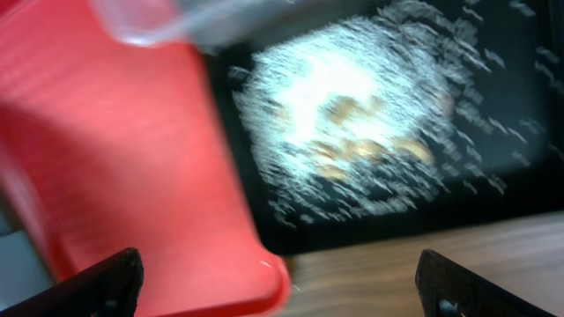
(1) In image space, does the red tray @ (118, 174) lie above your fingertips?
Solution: Yes.
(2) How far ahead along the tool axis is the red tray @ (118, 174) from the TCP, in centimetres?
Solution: I'd say 20.8cm.
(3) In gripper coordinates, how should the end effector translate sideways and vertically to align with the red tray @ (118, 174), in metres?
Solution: Shift 0.181m to the left and 0.078m down.
